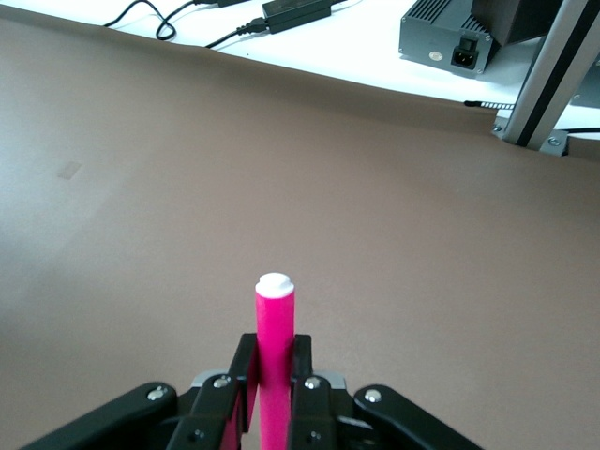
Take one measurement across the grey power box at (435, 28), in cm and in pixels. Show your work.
True size: about 13.0 cm
Opposite edges: (401, 18), (498, 47)
Size in the image = sqrt((498 - 401)^2 + (47 - 18)^2) = 101 px
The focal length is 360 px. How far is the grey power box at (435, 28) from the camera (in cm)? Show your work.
Distance = focal length * true size / size in the image = 360 * 13.0 / 101 = 46.3 cm
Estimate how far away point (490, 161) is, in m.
0.404
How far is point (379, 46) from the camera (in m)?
0.548
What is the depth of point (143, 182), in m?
0.472
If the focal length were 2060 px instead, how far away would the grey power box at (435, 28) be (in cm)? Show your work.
Distance = focal length * true size / size in the image = 2060 * 13.0 / 101 = 265.1 cm
